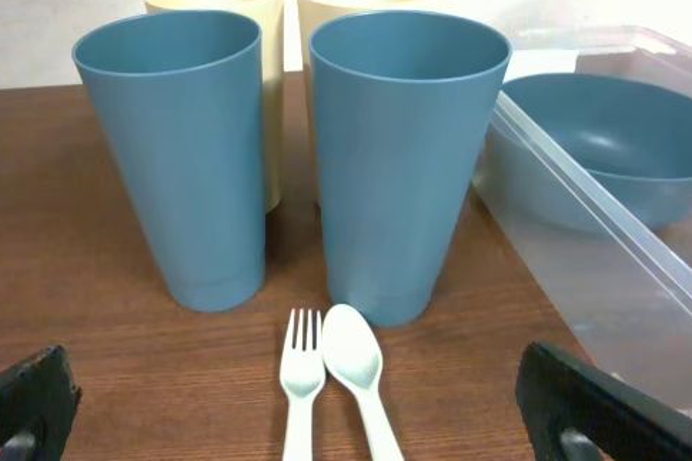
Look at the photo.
### How far forward, along the gripper's axis, is the container at (649, 290) from the tips of the jaws, in centimetres? Number only.
9.7

### Please say distance from gripper finger tip until the white fork at (301, 358). (in centimetres) Number only.
18.0

### How far forward until the jaws are level with the bowl at (659, 147), in centimetres? Number only.
28.8

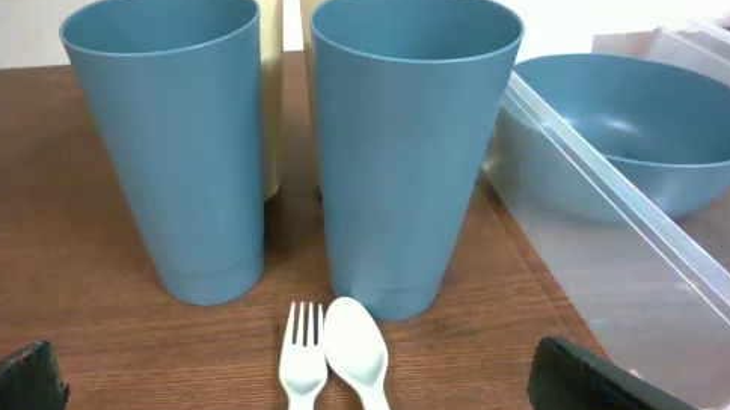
### How far forward, along the gripper's axis, is the white fork at (302, 356) from the tips of the jaws, in centimetres? Number only.
12.9

### Please say distance from gripper finger tip until the blue bowl at (680, 131). (in centimetres) Number only.
41.4

### How far forward until the jaws are level with the container at (670, 282), in centimetres? Number only.
9.7

